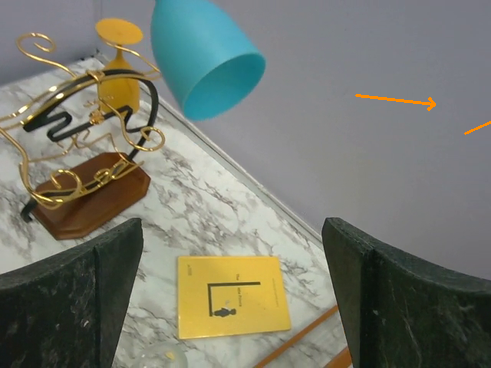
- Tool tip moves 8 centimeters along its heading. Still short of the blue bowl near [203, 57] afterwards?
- yes
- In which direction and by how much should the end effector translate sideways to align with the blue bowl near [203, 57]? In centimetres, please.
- The arm's lateral step to align the jaws with the blue bowl near [203, 57] is 2 centimeters left.
